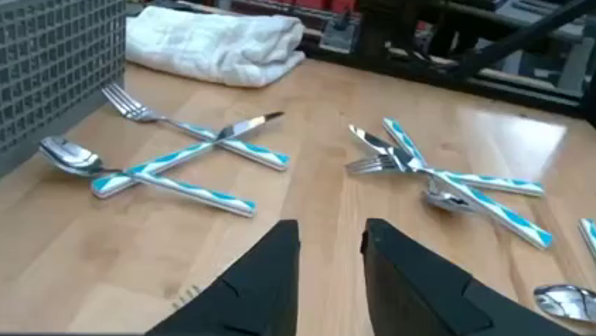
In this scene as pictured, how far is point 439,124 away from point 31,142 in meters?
0.470

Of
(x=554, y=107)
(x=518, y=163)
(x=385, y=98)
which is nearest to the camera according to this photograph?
(x=518, y=163)

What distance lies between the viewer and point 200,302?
6.4 cm

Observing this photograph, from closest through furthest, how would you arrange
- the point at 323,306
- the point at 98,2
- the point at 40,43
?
the point at 323,306
the point at 40,43
the point at 98,2

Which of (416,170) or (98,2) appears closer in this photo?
(98,2)

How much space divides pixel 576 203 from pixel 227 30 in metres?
0.486

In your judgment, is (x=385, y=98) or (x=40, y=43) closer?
(x=40, y=43)

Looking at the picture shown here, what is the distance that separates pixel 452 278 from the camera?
0.073 meters

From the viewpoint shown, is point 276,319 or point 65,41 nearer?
point 276,319

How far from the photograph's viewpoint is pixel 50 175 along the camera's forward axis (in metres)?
0.367

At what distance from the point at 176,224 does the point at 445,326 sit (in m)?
0.302

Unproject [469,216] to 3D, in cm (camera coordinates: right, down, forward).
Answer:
(15.7, 4.4, 42.2)

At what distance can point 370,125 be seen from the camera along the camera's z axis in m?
0.562

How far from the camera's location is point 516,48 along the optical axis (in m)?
0.718

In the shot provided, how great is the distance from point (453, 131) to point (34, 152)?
0.476 metres

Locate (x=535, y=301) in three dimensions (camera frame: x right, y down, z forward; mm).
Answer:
(176, 98, 339)

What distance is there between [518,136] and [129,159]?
496mm

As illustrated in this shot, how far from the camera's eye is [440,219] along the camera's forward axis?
0.409 m

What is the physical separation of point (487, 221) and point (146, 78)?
1.367 ft

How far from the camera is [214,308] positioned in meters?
0.063

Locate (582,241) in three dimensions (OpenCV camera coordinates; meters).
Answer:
(0.262, 0.068, 0.422)

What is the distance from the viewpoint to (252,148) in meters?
0.449

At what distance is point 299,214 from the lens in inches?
14.97
